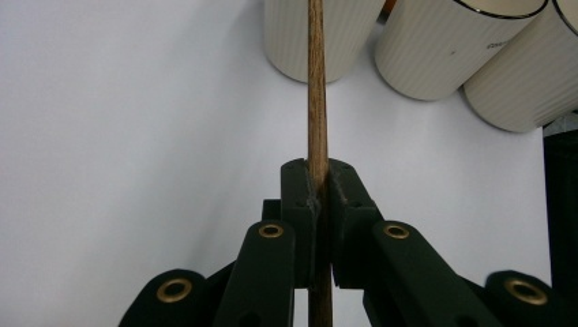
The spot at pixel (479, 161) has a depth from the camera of 25.3 cm.
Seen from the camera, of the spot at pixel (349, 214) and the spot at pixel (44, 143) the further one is the spot at pixel (44, 143).
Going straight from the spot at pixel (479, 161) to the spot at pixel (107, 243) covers 29.6 cm.
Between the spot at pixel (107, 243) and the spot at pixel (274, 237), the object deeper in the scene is the spot at pixel (107, 243).
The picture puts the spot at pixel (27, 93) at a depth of 22.8 cm.
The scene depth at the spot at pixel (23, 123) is 21.9 cm.
